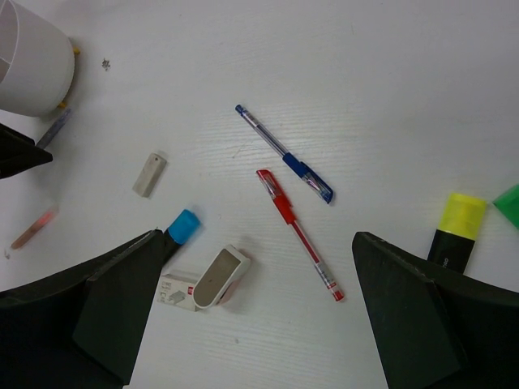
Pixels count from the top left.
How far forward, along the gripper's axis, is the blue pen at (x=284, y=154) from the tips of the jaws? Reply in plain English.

Projected onto the approach axis, the distance from the fingertips to the blue pen at (x=284, y=154) comes to 0.162 m.

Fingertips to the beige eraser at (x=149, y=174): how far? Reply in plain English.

From the end effector fingertips to the beige eraser at (x=149, y=174) it is 0.280 m.

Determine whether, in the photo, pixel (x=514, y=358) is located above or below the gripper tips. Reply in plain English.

Pixel (x=514, y=358) appears below the gripper tips in the photo.

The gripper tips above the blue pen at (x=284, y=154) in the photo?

No.

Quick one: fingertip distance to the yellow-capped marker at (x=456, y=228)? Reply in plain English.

From the fingertips, the distance to the yellow-capped marker at (x=456, y=228) comes to 0.181 m.

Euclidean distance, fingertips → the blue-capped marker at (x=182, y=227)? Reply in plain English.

The blue-capped marker at (x=182, y=227) lies roughly 0.223 m from the fingertips.

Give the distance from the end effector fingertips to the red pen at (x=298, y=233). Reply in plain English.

The red pen at (x=298, y=233) lies roughly 0.166 m from the fingertips.

